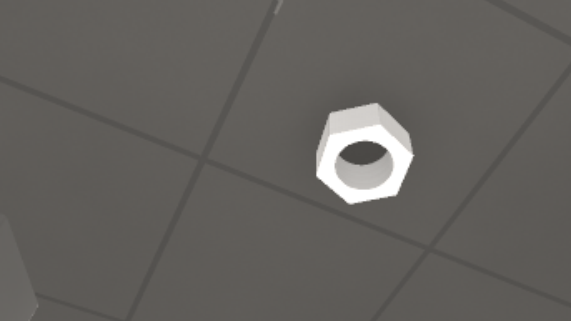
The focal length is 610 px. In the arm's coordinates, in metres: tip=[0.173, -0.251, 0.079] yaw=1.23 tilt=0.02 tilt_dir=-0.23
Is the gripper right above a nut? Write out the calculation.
Nut: pixel (363, 175)
Where the gripper would land: (332, 177)
Error right in the image ≈ 0.006 m
Error up in the image ≈ 0.003 m
Image right, in the arm's axes = (cos(yaw), sin(yaw)) = (cos(1.23), sin(1.23)) = (0.334, 0.942)
Image up, in the arm's axes = (-sin(yaw), cos(yaw)) = (-0.942, 0.334)
Move = error right × image right + error up × image up = 0.006 × (0.334, 0.942) + 0.003 × (-0.942, 0.334) = (-0.001, 0.007) m
Target = tip + move = (0.173, -0.251) + (-0.001, 0.007) = (0.172, -0.244) m
Length of the move = √((-0.001)² + 0.007²) = 0.007 m
Lined up (within 0.02 m)? 0.007 < 0.02, so yes
